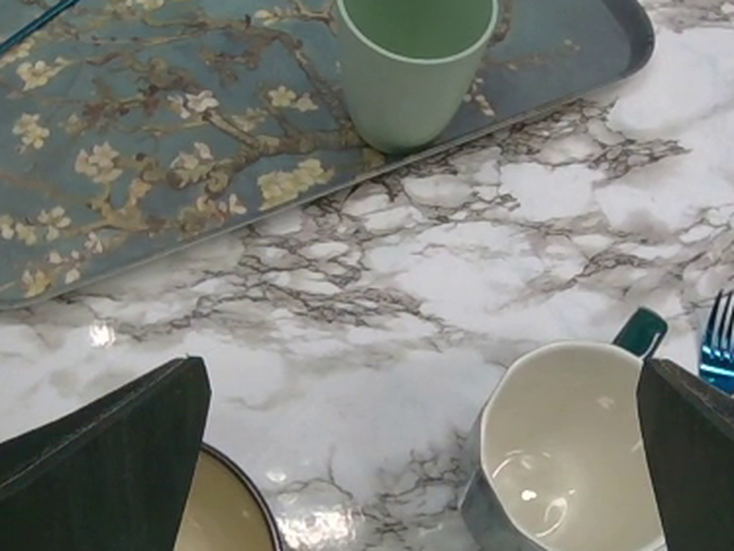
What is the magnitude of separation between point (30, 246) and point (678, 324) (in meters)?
0.35

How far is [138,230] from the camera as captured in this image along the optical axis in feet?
1.41

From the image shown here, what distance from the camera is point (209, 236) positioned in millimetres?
428

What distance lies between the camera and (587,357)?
295 millimetres

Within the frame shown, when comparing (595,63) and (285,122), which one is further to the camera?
(595,63)

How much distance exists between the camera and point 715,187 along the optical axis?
46.0 centimetres

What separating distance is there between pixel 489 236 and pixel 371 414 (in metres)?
0.12

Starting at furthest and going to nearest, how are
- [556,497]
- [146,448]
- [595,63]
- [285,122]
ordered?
[595,63]
[285,122]
[556,497]
[146,448]

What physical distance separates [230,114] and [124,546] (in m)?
0.37

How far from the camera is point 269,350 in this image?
40.7 centimetres

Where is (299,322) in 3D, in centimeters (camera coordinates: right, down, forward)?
(-3.5, 2.5, 41.4)

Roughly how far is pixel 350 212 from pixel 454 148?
0.255 feet

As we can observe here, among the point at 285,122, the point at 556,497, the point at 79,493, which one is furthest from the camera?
the point at 285,122

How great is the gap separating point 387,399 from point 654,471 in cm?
26.6

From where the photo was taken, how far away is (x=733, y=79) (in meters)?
0.50

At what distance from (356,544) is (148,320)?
0.16 meters

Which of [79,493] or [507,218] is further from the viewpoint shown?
[507,218]

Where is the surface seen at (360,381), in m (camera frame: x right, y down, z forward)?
(-0.003, 0.055, 0.401)

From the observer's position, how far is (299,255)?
16.98 inches

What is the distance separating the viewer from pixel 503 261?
43.3 cm

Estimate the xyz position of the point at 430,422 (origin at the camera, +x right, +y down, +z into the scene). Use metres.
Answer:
(0.033, 0.075, 0.392)

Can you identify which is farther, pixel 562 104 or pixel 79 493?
pixel 562 104

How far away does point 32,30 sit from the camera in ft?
1.58
